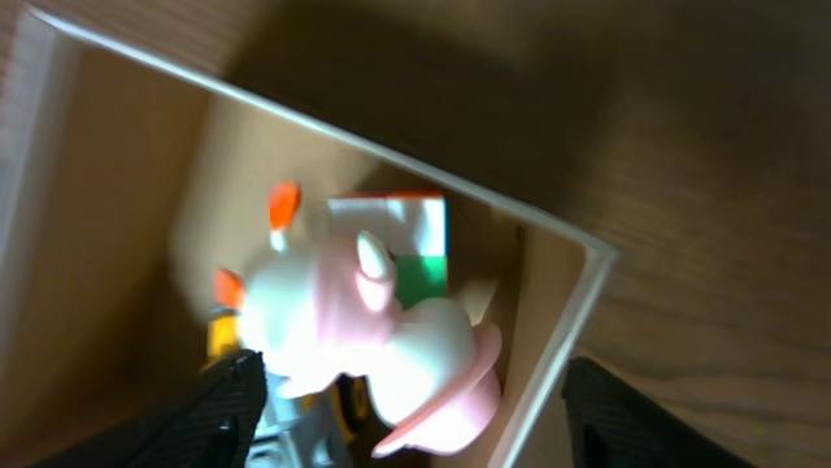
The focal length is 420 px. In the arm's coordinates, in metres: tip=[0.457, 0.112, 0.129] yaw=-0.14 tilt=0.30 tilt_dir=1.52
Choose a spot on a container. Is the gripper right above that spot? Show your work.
Container: pixel (148, 150)
Going straight down, the gripper lands at: (417, 287)
Error right in the image ≈ -0.119 m
Error up in the image ≈ 0.058 m
Image right, in the arm's axes = (cos(yaw), sin(yaw)) = (cos(-0.14), sin(-0.14)) = (0.990, -0.140)
Image up, in the arm's axes = (-sin(yaw), cos(yaw)) = (0.140, 0.990)
Move = error right × image right + error up × image up = -0.119 × (0.990, -0.140) + 0.058 × (0.140, 0.990) = (-0.110, 0.074) m
Goal = tip + move = (0.457, 0.112) + (-0.110, 0.074) = (0.347, 0.186) m
Distance to move = √((-0.110)² + 0.074²) = 0.133 m
Lined up (within 0.02 m)? 0.133 ≥ 0.02, so no
